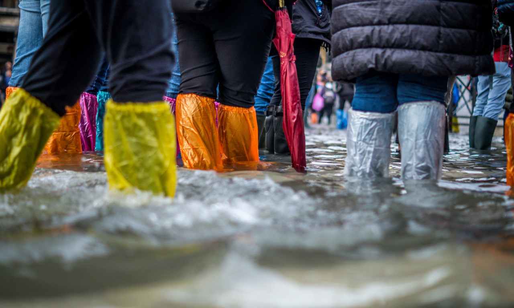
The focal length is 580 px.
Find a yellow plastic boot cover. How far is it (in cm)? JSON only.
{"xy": [139, 146], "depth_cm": 169.5}
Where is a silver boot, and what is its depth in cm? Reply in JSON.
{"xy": [421, 139], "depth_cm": 204.9}
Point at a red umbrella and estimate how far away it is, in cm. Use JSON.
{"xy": [290, 91], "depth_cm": 245.6}
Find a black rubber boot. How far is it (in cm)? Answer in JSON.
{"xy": [269, 130], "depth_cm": 338.3}
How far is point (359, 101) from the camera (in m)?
2.185
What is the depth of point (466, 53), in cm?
206.4
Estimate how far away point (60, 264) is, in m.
1.340
